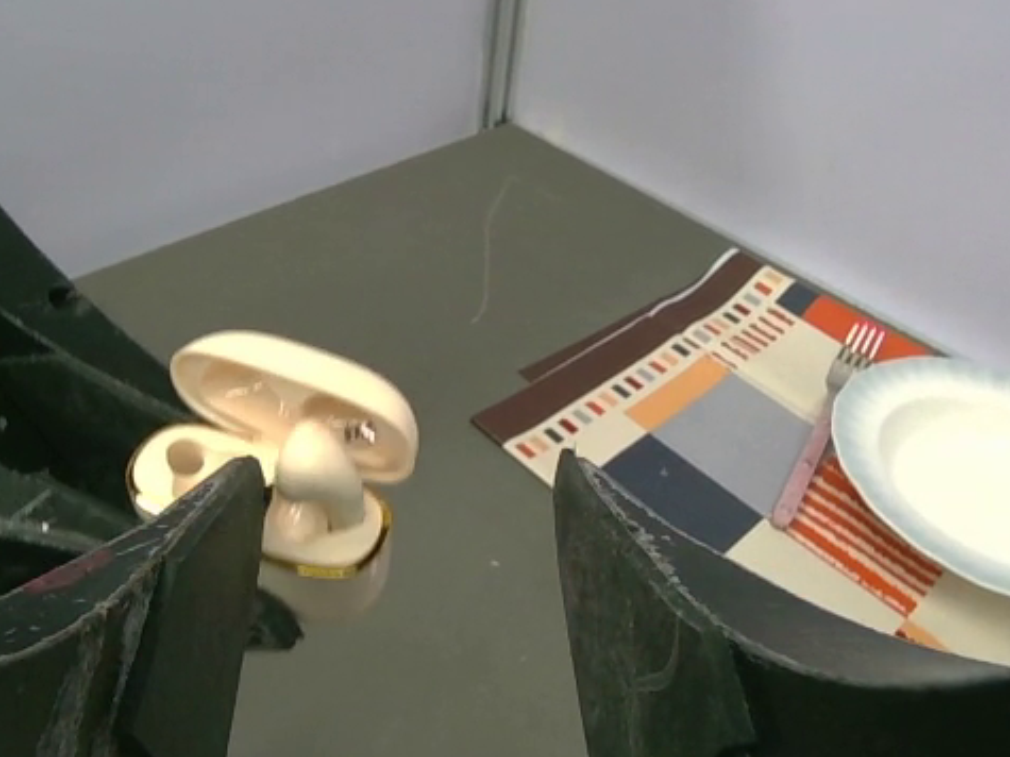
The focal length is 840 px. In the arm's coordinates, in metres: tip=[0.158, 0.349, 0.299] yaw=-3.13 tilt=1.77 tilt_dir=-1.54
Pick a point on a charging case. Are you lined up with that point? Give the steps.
Charging case: at (254, 385)
Spot straight below the gripper: (407, 521)
Offset right in the picture ≈ -0.032 m
Offset up in the picture ≈ 0.022 m
Picture right, in the arm's axes = (cos(yaw), sin(yaw)) = (cos(-3.13), sin(-3.13)) = (-1.000, -0.012)
Picture up, in the arm's axes = (-sin(yaw), cos(yaw)) = (0.012, -1.000)
Move = offset right × picture right + offset up × picture up = -0.032 × (-1.000, -0.012) + 0.022 × (0.012, -1.000) = (0.032, -0.022) m
New position = tip + move = (0.158, 0.349) + (0.032, -0.022) = (0.190, 0.327) m
Length of the move = √(0.032² + (-0.022)²) = 0.039 m
Lined up (within 0.02 m)? 0.039 ≥ 0.02, so no
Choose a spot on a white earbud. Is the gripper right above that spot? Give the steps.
White earbud: at (320, 492)
Spot straight below the gripper: (407, 521)
Offset right in the picture ≈ -0.016 m
Offset up in the picture ≈ -0.003 m
Picture right, in the arm's axes = (cos(yaw), sin(yaw)) = (cos(-3.13), sin(-3.13)) = (-1.000, -0.012)
Picture up, in the arm's axes = (-sin(yaw), cos(yaw)) = (0.012, -1.000)
Move = offset right × picture right + offset up × picture up = -0.016 × (-1.000, -0.012) + (-0.003) × (0.012, -1.000) = (0.016, 0.003) m
New position = tip + move = (0.158, 0.349) + (0.016, 0.003) = (0.174, 0.352) m
Length of the move = √(0.016² + 0.003²) = 0.016 m
Lined up (within 0.02 m)? 0.016 < 0.02, so yes
